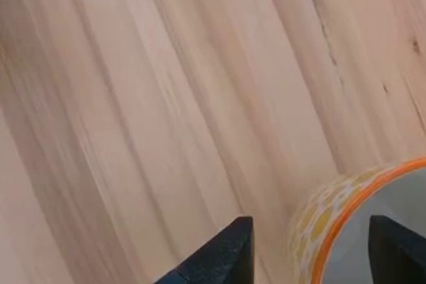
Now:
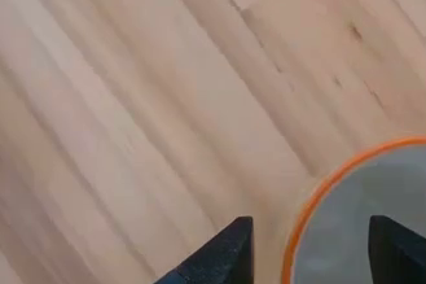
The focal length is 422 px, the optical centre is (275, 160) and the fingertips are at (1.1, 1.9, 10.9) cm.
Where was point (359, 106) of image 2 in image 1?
[399, 117]
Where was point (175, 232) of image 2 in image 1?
[199, 202]
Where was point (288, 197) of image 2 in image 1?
[310, 189]
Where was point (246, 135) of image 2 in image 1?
[288, 118]
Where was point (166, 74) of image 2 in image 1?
[227, 38]
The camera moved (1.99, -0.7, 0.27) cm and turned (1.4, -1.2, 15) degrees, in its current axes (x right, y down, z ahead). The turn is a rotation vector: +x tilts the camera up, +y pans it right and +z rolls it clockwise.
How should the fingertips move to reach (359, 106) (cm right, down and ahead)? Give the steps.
In image 1: (399, 117)
Lens distortion: small
Corrected for the turn = (399, 117) rotated by (-1.4, 1.2, -15) degrees = (394, 95)
Shift in x = 394 - 359 = 35 px
Pixels from centre = 394 - 275 = 119 px
Depth = (focal length * move right - pixels from centre * move ahead) / shift = (422 * 1.99 - 119 * 0.27) / 35 = (839.78 - 32.13) / 35 = 807.65 / 35 = 23.1 cm
Right of the camera = (x - centre x) * depth / focal length = (359 - 275) * 23.1 / 422 = 4.6 cm
Down from the camera = (y - centre y) * depth / focal length = (106 - 160) * 23.1 / 422 = -3.0 cm
Offset = (right, down, depth) - fingertips = (4.6, -3.0, 23.1) - (1.1, 1.9, 10.9) = (3.5, -4.9, 12.2) cm
Would the fingertips close on that exact spot? no
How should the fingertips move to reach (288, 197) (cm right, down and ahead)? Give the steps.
In image 1: (310, 189)
Lens distortion: small
Corrected for the turn = (310, 189) rotated by (-1.4, 1.2, -15) degrees = (327, 188)
Shift in x = 327 - 288 = 39 px
Pixels from centre = 327 - 275 = 52 px
Depth = (focal length * move right - pixels from centre * move ahead) / shift = (422 * 1.99 - 52 * 0.27) / 39 = (839.78 - 14.04) / 39 = 825.74 / 39 = 21.2 cm
Right of the camera = (x - centre x) * depth / focal length = (288 - 275) * 21.2 / 422 = 0.7 cm
Down from the camera = (y - centre y) * depth / focal length = (197 - 160) * 21.2 / 422 = 1.9 cm
Offset = (right, down, depth) - fingertips = (0.7, 1.9, 21.2) - (1.1, 1.9, 10.9) = (-0.4, 0.0, 10.3) cm
Would the fingertips close on that exact spot? no
